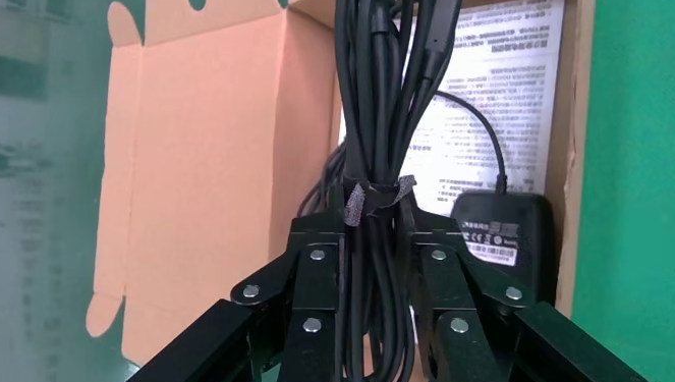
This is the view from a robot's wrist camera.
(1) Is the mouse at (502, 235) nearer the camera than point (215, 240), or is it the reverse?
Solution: the mouse at (502, 235)
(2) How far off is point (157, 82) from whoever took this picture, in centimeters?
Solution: 35.2 cm
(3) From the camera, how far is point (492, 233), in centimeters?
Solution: 21.4 cm
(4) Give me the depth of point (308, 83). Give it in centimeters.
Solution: 28.0 cm
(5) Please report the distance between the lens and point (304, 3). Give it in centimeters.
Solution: 26.0 cm
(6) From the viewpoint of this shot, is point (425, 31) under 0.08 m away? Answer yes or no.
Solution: no
